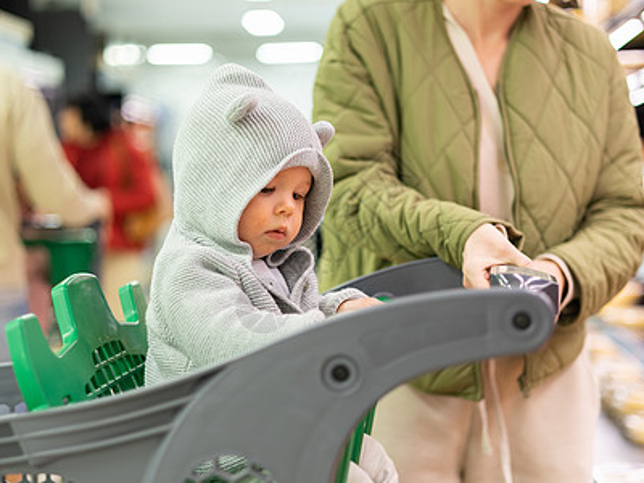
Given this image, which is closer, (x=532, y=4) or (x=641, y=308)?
(x=532, y=4)

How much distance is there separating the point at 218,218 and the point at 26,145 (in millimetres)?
1958

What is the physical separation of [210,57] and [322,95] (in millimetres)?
17460

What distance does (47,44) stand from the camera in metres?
12.0

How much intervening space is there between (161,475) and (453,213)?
71 centimetres

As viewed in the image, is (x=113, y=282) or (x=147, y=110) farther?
(x=147, y=110)

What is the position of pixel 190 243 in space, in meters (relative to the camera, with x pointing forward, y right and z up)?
(1.34, -0.18, 0.00)

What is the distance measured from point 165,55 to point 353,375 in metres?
18.2

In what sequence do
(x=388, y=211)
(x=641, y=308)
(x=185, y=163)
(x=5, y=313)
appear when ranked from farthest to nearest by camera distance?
1. (x=641, y=308)
2. (x=5, y=313)
3. (x=388, y=211)
4. (x=185, y=163)

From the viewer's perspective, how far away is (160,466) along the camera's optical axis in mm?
985

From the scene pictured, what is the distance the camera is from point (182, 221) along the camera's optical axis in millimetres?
1378

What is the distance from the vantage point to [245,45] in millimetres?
17556

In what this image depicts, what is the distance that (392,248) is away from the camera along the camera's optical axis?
1.71 meters

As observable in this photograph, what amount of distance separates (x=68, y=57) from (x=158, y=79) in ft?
27.8

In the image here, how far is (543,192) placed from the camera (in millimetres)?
1713

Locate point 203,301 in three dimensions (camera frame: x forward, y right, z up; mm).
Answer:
(1216, -143, -73)

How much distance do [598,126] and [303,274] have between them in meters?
0.66

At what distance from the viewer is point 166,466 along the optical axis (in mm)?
984

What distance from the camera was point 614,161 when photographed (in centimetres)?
182

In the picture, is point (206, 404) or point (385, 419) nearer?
point (206, 404)

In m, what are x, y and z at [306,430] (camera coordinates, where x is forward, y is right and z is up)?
(0.96, -0.01, -0.18)

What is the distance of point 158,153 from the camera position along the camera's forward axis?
52.4ft

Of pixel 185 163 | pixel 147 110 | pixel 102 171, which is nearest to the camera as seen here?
pixel 185 163
